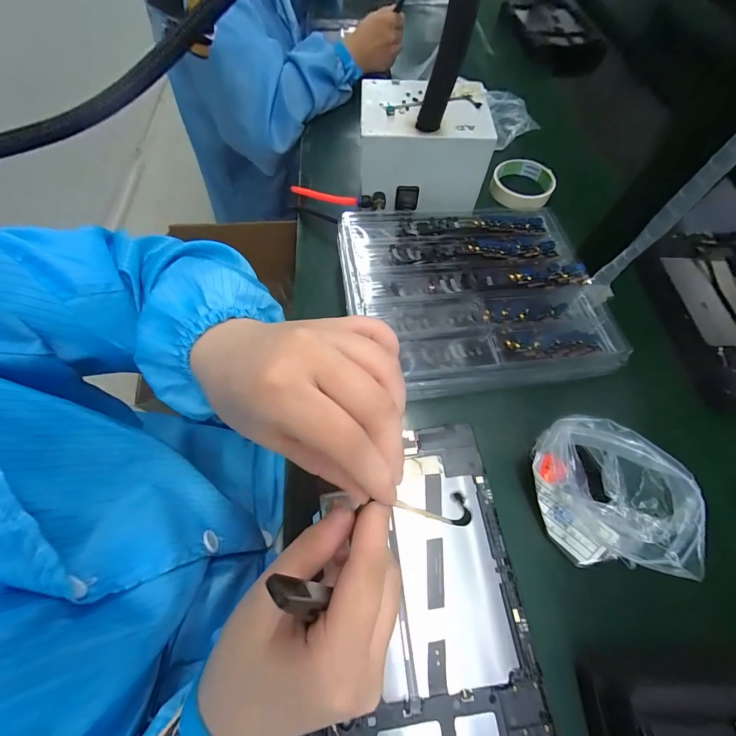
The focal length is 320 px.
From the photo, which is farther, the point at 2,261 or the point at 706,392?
the point at 706,392

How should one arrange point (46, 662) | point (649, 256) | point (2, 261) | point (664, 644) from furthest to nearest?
point (649, 256)
point (664, 644)
point (2, 261)
point (46, 662)

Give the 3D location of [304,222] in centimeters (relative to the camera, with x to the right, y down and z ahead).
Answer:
(-9.1, -20.8, 46.0)

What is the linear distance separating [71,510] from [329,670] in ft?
0.638

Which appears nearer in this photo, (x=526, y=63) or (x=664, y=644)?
(x=664, y=644)

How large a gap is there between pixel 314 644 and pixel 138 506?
0.637ft

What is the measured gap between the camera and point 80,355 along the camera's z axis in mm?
229

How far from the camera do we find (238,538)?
311mm

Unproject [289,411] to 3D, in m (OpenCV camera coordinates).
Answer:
(-0.030, 0.017, 0.124)

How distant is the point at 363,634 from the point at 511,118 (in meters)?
0.671

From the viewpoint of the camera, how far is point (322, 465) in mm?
146

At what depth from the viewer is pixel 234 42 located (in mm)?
496

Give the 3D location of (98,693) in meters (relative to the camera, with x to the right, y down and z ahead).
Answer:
(-0.151, 0.182, 0.180)

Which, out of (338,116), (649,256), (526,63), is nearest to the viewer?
(649,256)

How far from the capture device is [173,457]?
0.862ft

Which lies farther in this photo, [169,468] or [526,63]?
[526,63]

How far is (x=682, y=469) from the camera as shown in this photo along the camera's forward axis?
244mm

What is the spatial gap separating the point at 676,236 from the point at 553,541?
1.390 feet

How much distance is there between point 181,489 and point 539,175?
617 millimetres

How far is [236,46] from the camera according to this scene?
497 millimetres

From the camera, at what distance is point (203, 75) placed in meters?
0.534

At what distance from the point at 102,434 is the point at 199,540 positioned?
115mm

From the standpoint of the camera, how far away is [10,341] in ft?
0.630
